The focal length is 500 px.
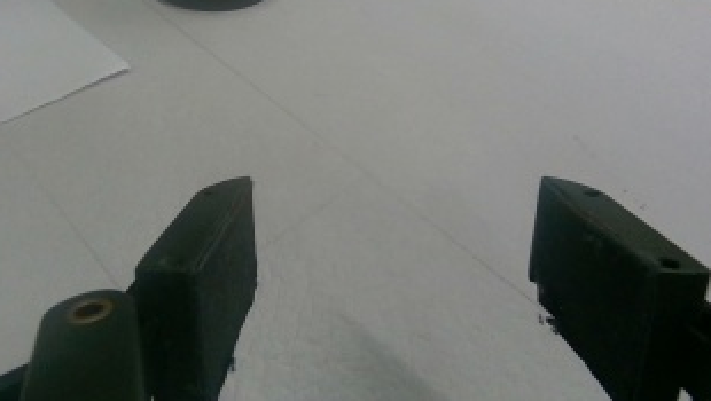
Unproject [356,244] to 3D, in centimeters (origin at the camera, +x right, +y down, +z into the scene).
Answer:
(0.0, 1.5, 16.9)

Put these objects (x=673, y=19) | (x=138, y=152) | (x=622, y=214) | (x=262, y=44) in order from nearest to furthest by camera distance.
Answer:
(x=622, y=214)
(x=138, y=152)
(x=262, y=44)
(x=673, y=19)

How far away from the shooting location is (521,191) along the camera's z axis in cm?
19.3

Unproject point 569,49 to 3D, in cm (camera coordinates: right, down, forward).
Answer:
(11.5, -8.1, 26.5)

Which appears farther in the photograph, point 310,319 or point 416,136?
point 416,136

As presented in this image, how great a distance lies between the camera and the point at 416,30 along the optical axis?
261 mm

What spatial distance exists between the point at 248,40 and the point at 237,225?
180 mm

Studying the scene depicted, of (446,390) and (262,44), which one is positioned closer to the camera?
(446,390)

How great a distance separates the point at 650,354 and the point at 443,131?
0.150 metres

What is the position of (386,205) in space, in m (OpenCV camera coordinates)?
(0.011, 0.002, 0.181)

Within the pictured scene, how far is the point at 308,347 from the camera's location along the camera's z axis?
0.144 meters

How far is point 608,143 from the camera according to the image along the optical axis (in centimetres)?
21.7

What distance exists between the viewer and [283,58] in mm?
232

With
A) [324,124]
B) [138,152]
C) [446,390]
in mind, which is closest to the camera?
[446,390]

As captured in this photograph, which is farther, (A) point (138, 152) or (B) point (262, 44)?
(B) point (262, 44)

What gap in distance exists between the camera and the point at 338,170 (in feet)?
0.623

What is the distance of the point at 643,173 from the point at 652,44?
0.370 ft

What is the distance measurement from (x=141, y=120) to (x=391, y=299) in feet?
0.399

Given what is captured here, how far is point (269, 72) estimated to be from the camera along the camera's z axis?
0.736 feet

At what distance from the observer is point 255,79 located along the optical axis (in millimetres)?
220

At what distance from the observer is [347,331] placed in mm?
148
